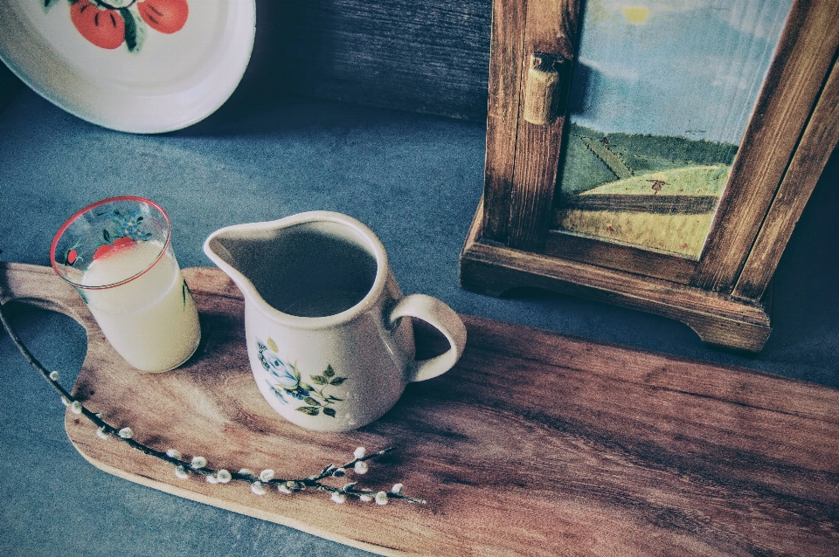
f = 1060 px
### What's the camera's distance to the red rim on glass at column 76, row 257? Round it.
59 centimetres

### Please report the distance between the lens and the ceramic creamer pitcher. Round it.
50 centimetres

### Which is farther from the spot the photo was taken from, the point at column 4, row 360 or the pitcher rim at column 296, row 221?
the point at column 4, row 360

